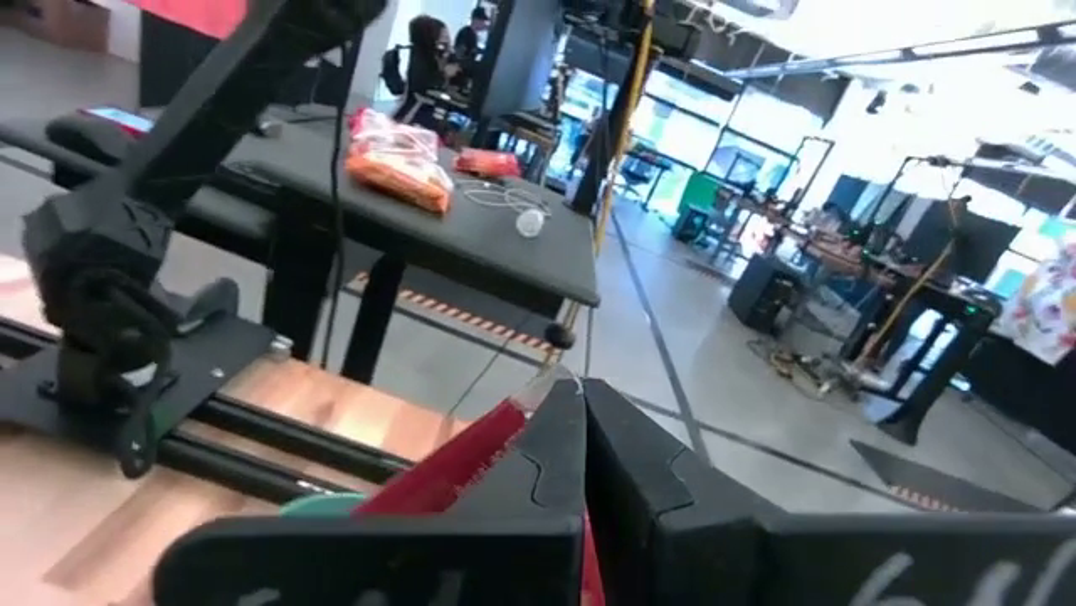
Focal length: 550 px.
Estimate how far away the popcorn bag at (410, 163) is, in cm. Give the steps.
Physical span ≈ 14.0 cm
Opposite edges: (352, 143), (449, 178)
Apparent span = √((449 − 352)² + (178 − 143)²) = 103 px
Distance = focal length × physical span ÷ apparent span = 550 × 14.0 ÷ 103 = 74.8 cm
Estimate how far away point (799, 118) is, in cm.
495.3
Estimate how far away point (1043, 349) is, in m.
4.401
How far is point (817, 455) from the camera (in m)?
2.879
